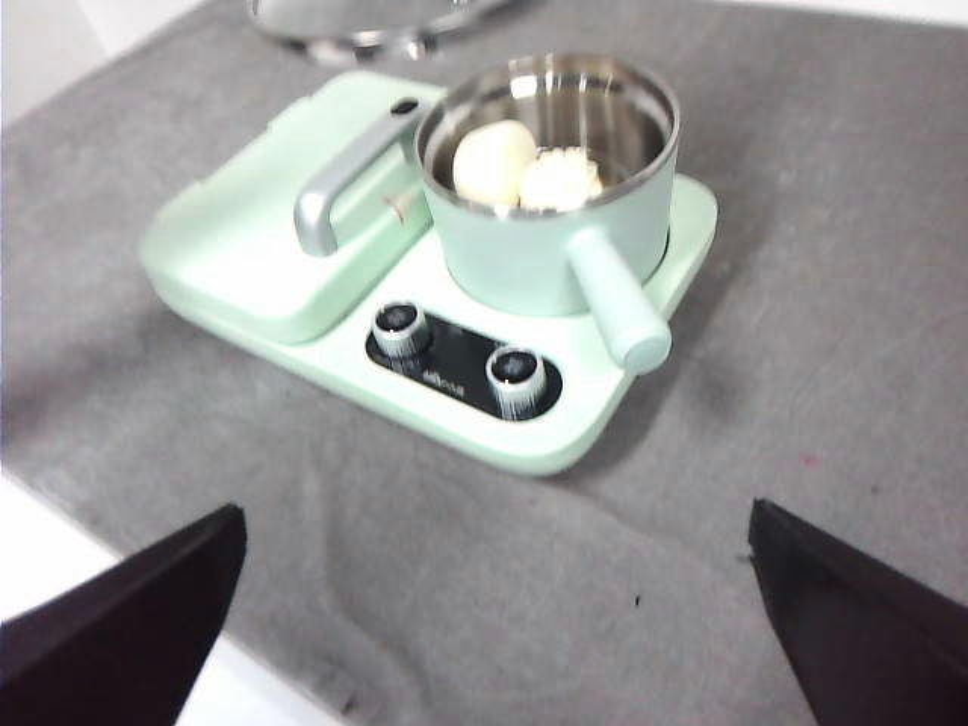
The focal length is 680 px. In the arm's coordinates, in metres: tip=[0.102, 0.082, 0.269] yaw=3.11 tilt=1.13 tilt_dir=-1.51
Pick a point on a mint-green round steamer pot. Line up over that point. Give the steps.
Mint-green round steamer pot: pixel (548, 227)
Spot straight below the gripper: below the image
Error right in the image ≈ 0.005 m
Error up in the image ≈ 0.241 m
Image right, in the arm's axes = (cos(yaw), sin(yaw)) = (cos(3.11), sin(3.11)) = (-1.000, 0.032)
Image up, in the arm's axes = (-sin(yaw), cos(yaw)) = (-0.032, -1.000)
Move = error right × image right + error up × image up = 0.005 × (-1.000, 0.032) + 0.241 × (-0.032, -1.000) = (-0.013, -0.241) m
Target = tip + move = (0.102, 0.082) + (-0.013, -0.241) = (0.089, -0.159) m
Distance to move = √((-0.013)² + (-0.241)²) = 0.241 m
Lined up before the move (within 0.02 m)? 0.241 ≥ 0.02, so no
